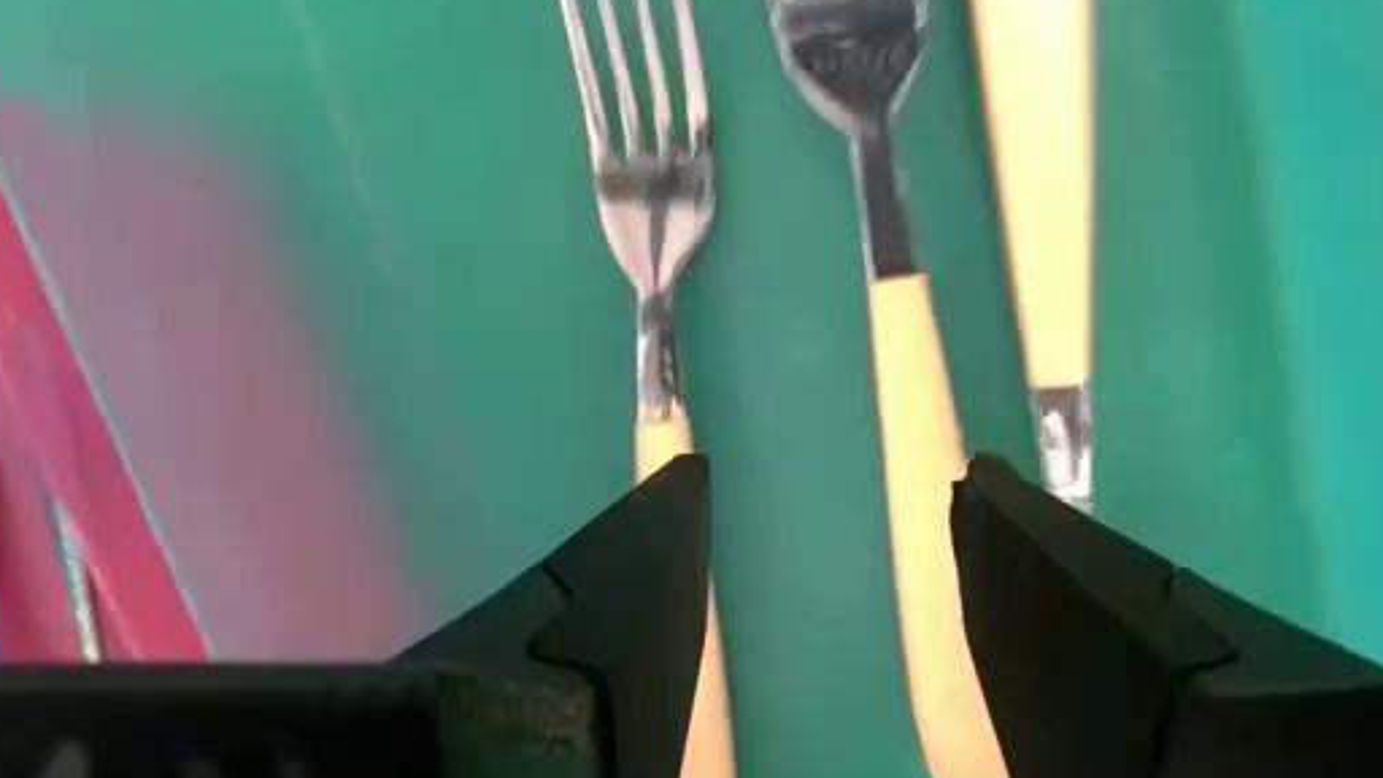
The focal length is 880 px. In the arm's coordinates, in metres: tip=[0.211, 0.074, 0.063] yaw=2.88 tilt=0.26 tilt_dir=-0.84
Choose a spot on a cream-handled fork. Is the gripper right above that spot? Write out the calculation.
Cream-handled fork: pixel (649, 176)
Where the gripper would land: (868, 382)
Error right in the image ≈ -0.042 m
Error up in the image ≈ 0.036 m
Image right, in the arm's axes = (cos(yaw), sin(yaw)) = (cos(2.88), sin(2.88)) = (-0.966, 0.259)
Image up, in the arm's axes = (-sin(yaw), cos(yaw)) = (-0.259, -0.966)
Move = error right × image right + error up × image up = -0.042 × (-0.966, 0.259) + 0.036 × (-0.259, -0.966) = (0.031, -0.046) m
Goal = tip + move = (0.211, 0.074) + (0.031, -0.046) = (0.242, 0.028) m
Length of the move = √(0.031² + (-0.046)²) = 0.055 m
Lined up (within 0.02 m)? 0.055 ≥ 0.02, so no
